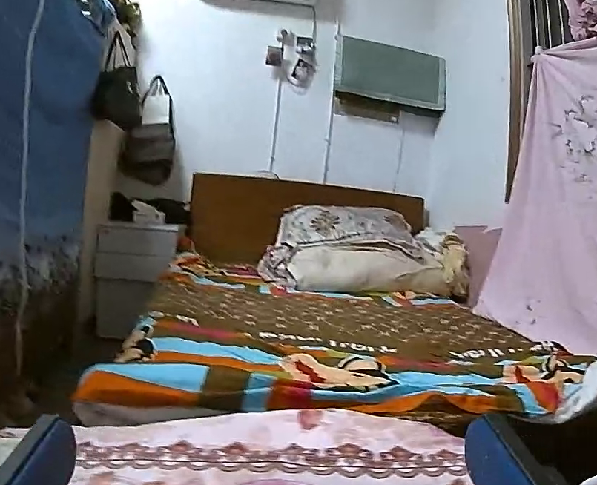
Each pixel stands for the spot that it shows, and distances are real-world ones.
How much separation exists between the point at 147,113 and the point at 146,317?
1813mm

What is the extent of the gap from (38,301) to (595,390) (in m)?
1.578

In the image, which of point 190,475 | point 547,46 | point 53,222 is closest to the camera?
point 190,475

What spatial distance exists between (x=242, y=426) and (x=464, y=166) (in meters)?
2.390

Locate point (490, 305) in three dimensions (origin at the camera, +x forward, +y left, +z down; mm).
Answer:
(1846, -837, 254)

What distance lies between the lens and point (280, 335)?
1.251m

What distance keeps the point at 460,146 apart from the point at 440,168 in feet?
0.853

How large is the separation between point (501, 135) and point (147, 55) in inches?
82.79

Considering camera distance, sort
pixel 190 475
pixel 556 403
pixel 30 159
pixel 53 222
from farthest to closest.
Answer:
pixel 53 222 → pixel 30 159 → pixel 556 403 → pixel 190 475

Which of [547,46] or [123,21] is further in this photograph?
[123,21]

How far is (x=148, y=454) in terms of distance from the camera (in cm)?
34.2

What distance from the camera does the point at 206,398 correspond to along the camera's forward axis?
2.185 ft

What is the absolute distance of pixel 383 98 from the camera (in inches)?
108.52

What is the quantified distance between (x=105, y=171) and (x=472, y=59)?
2.168m

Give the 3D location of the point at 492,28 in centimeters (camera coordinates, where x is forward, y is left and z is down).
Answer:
(217.3, -108.3, -120.5)

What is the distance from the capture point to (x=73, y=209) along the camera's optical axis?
64.34 inches

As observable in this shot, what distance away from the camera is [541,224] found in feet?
5.567

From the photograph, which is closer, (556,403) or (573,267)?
(556,403)

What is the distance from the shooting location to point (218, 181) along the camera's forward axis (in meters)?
2.643

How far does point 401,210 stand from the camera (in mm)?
2791

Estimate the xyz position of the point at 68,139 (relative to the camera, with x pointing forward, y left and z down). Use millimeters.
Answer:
(1500, 833, -398)

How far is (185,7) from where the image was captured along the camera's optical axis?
2611mm

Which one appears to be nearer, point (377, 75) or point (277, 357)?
point (277, 357)
